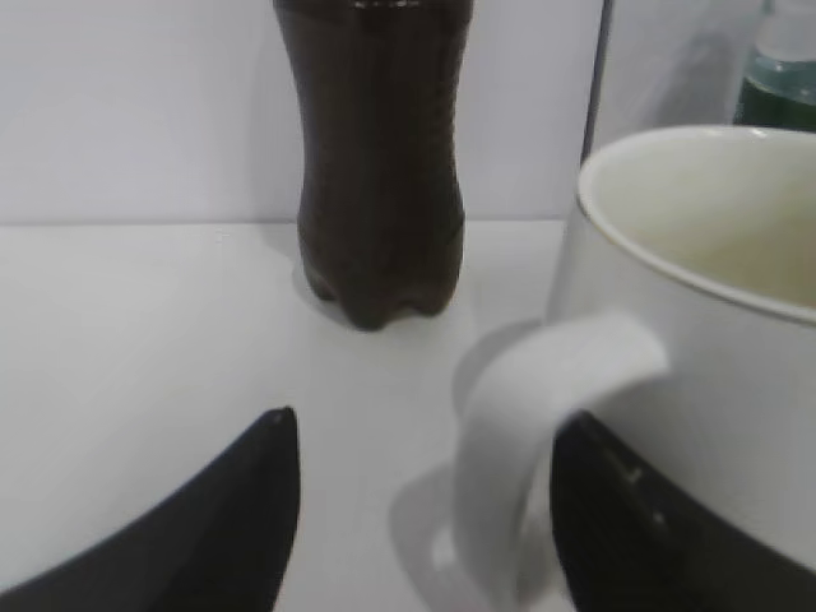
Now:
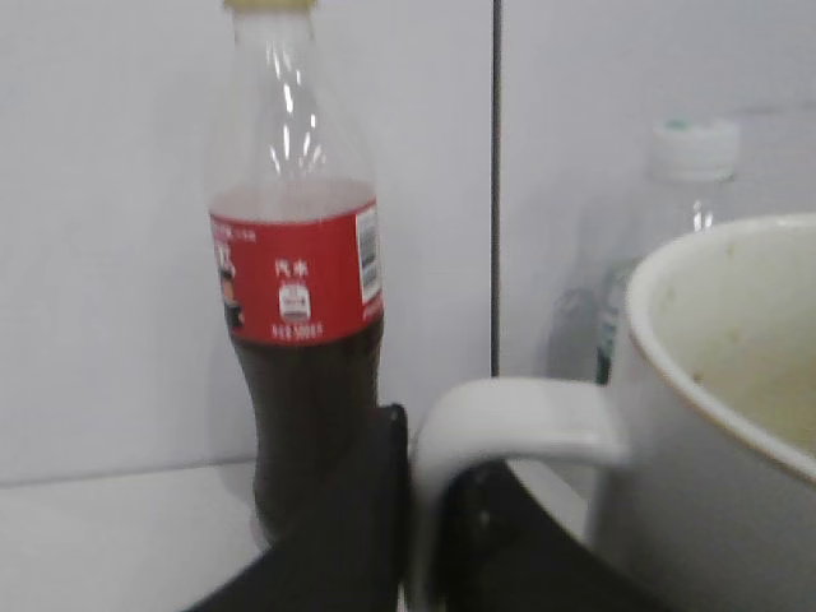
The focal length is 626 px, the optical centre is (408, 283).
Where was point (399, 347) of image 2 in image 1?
[476, 94]
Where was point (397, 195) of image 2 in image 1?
out of view
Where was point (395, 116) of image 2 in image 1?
out of view
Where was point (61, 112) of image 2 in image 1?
out of view
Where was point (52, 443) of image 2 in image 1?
[75, 179]
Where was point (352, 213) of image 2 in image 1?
out of view
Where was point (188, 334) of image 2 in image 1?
[223, 52]
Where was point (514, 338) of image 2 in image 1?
[620, 93]
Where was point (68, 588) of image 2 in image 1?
[88, 317]
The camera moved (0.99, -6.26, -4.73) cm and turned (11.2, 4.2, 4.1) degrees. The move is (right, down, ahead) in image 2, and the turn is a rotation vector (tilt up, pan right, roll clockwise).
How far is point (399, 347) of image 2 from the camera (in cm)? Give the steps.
Match in image 1: (476, 94)
Lens distortion: small
With the camera's turn undone = (476, 94) rotated by (-11.2, -4.2, -4.1) degrees = (419, 220)
Shift in y = 220 − 347 = -127 px
Pixels from centre = 220 − 283 = -63 px
Depth = (focal length × move down − pixels from centre × move ahead) / shift = (626 × (-6.26) − (-63) × (-4.73)) / (-127) = (-3918.76 − 297.99) / (-127) = -4216.75 / (-127) = 33.2 cm
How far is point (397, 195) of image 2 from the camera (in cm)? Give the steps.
Match in image 1: out of view, so can't triangulate
Estimated depth ≈ 30.3 cm
